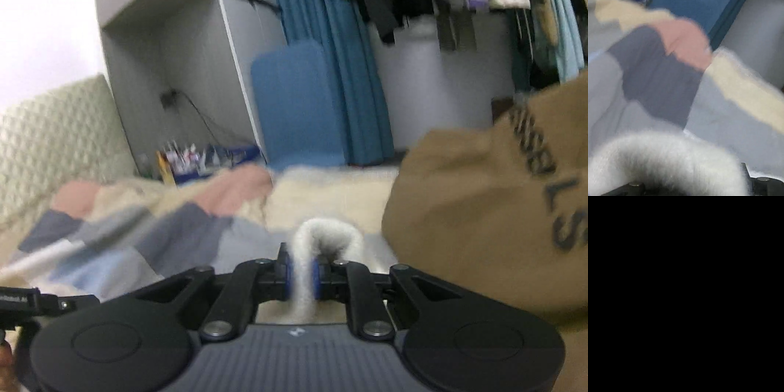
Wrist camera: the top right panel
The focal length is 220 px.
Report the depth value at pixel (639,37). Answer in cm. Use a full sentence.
The distance between the lens and pixel (639,37) is 30.3 cm.

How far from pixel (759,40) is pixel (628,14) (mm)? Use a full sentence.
Pixel (628,14) and pixel (759,40) sit about 1889 mm from each other.

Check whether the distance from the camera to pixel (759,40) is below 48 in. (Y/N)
N

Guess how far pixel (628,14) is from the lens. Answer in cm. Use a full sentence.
Pixel (628,14) is at a depth of 36.3 cm.

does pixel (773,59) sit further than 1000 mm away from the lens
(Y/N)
Y

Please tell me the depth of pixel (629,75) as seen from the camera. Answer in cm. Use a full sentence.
Looking through the camera, pixel (629,75) is about 26.2 cm away.

